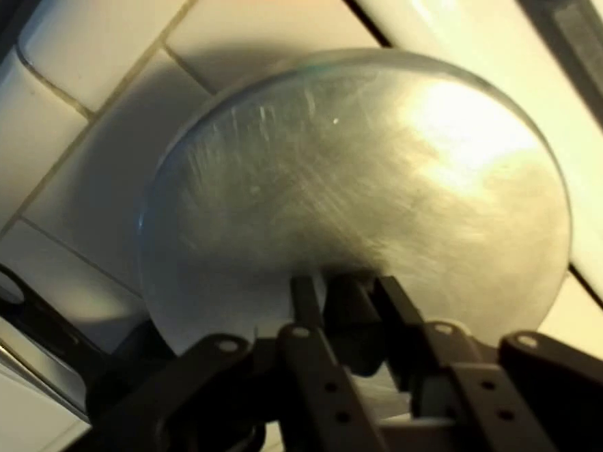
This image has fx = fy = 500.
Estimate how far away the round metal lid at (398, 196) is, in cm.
15.8
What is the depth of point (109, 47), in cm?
19.2
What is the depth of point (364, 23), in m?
0.190
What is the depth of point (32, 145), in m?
0.216
